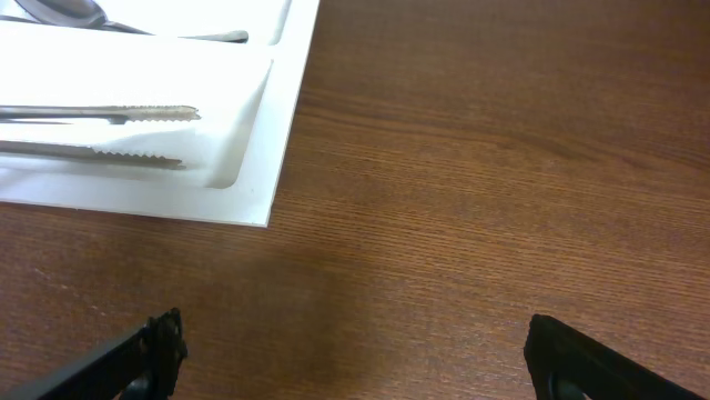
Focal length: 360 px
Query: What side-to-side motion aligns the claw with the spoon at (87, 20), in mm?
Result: left by 208 millimeters
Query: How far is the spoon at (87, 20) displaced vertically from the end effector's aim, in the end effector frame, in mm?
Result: up by 82 millimeters
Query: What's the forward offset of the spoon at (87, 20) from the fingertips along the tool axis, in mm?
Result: 237 millimeters
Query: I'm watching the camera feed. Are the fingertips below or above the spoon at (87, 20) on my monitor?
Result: below
